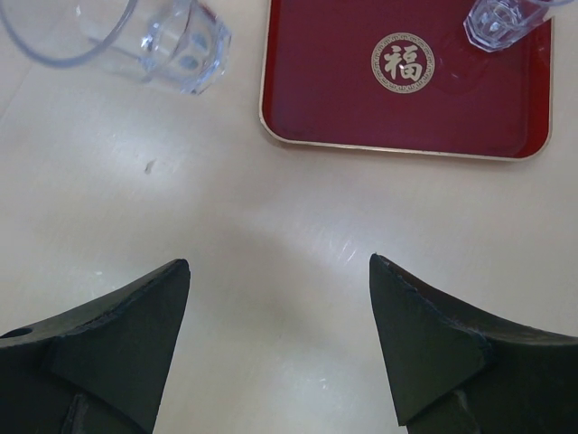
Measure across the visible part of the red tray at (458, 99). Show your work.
True span: about 23.7 cm
Opposite edges: (265, 64), (550, 83)
Span in the image = sqrt((550 - 265)^2 + (83 - 64)^2) = 286 px
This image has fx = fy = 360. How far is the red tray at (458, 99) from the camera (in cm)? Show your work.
Depth = focal length * true span / span in the image = 360 * 23.7 / 286 = 29.8 cm
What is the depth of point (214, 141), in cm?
30.6
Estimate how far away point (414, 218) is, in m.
0.299
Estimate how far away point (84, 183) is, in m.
0.304
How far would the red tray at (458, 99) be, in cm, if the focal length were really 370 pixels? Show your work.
Depth = focal length * true span / span in the image = 370 * 23.7 / 286 = 30.7 cm
